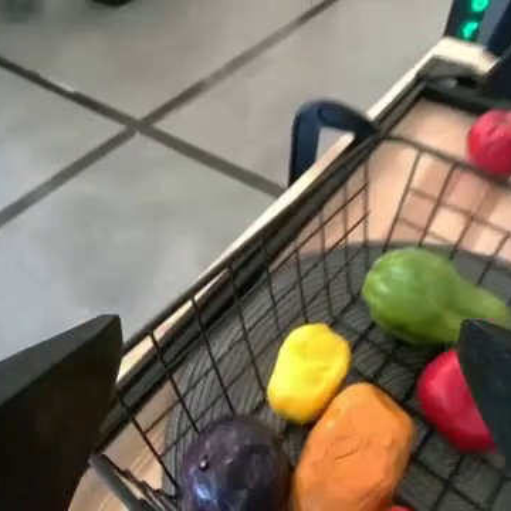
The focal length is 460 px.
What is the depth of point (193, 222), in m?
1.627
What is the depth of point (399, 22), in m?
2.642
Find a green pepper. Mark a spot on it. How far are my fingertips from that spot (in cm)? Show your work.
Where the fingertips would meet: at (301, 340), depth: about 11.0 cm
Green pepper: at (420, 295), depth: about 31.3 cm
Ahead = object depth - fingertip depth = 31.3 - 11.0 = 20.3 cm
Right of the fingertips: about 10.0 cm
Down from the fingertips: about 0.6 cm
Straight-line distance = sqrt(ahead^2 + right^2 + down^2) = sqrt(20.3^2 + 10.0^2 + 0.6^2) = 22.6 cm
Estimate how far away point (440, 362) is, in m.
0.288
